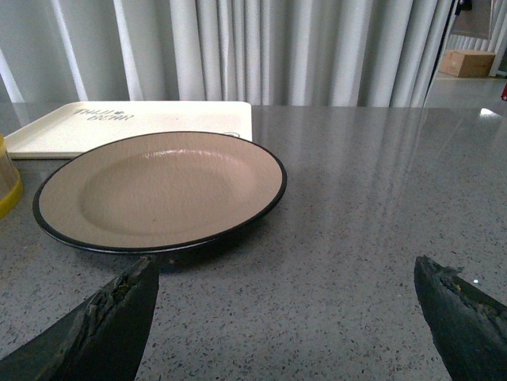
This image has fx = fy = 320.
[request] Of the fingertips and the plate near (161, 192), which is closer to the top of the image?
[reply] the plate near (161, 192)
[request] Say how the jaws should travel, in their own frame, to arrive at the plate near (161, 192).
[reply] 4.1in left, 3.6in down, 8.1in forward
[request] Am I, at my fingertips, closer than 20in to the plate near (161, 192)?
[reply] yes
